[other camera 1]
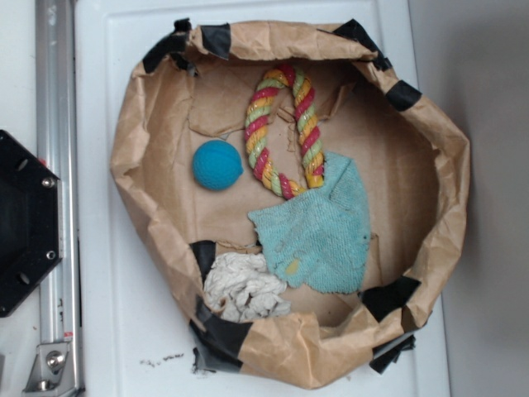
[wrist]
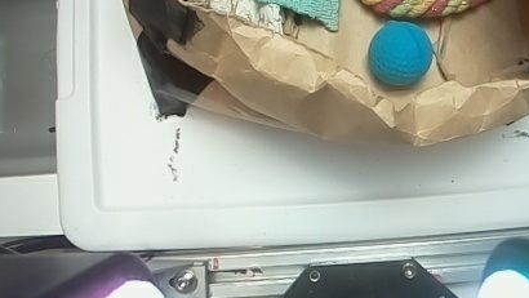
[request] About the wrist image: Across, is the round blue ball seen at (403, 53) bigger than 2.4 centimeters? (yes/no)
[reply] Yes.
